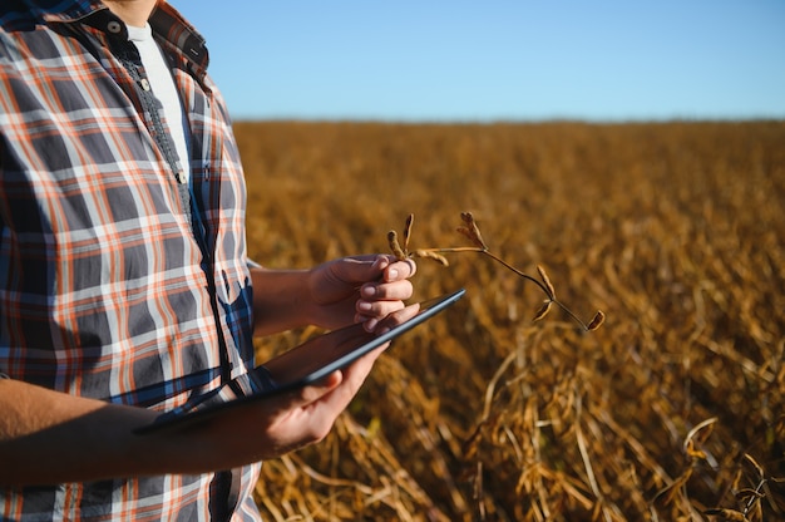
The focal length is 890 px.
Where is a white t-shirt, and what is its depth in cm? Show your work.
Location: (164, 92)
Edges: (141, 28), (189, 178)
Apparent size = sqrt((189 - 141)^2 + (178 - 28)^2) = 157 px
Actual size: about 13.1 cm
Depth = focal length * actual size / apparent size = 890 * 13.1 / 157 = 74.3 cm
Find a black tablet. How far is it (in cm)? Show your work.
Location: (297, 374)
Edges: (137, 432), (463, 294)
Apparent size = sqrt((463 - 137)^2 + (432 - 294)^2) = 354 px
Actual size: about 27.1 cm
Depth = focal length * actual size / apparent size = 890 * 27.1 / 354 = 68.1 cm
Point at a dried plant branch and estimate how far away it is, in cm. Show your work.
Location: (485, 250)
Edges: (393, 230), (603, 318)
Apparent size = sqrt((603 - 393)^2 + (318 - 230)^2) = 228 px
Actual size: about 16.2 cm
Depth = focal length * actual size / apparent size = 890 * 16.2 / 228 = 63.2 cm
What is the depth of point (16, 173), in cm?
60.1
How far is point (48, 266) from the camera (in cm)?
61.5
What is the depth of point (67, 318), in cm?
62.1
